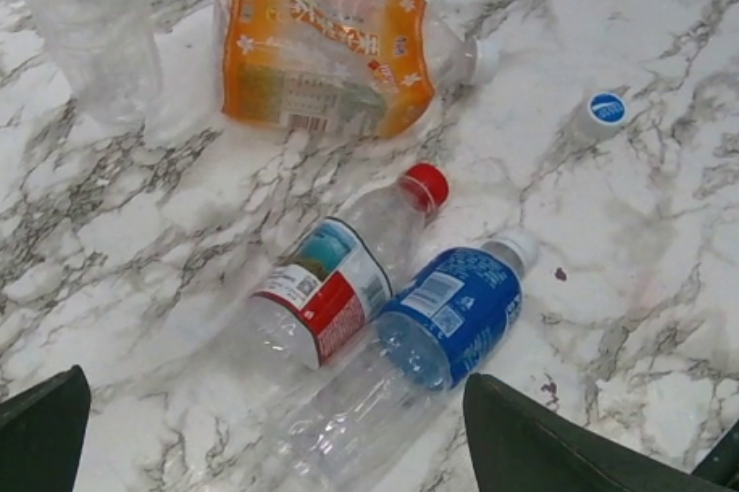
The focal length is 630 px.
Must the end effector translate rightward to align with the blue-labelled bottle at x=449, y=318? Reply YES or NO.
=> YES.
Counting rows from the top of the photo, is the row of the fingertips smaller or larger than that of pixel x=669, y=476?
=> The row number is smaller for the fingertips.
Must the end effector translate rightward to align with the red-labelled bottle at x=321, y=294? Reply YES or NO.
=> YES.
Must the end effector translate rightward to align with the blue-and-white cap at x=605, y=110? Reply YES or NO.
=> YES.
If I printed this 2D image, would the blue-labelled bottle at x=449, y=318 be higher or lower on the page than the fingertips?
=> In the 2D image, the blue-labelled bottle at x=449, y=318 appears higher than the fingertips.
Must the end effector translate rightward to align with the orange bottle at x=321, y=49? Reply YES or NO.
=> YES.
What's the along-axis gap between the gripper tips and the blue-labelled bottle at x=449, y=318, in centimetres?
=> In the gripper's forward direction, the gap from the tips to the blue-labelled bottle at x=449, y=318 measures 13.6 cm.
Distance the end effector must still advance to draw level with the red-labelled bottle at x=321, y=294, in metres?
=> Looking down the gripper's axis, the fingertips are behind the red-labelled bottle at x=321, y=294 by 0.153 m.
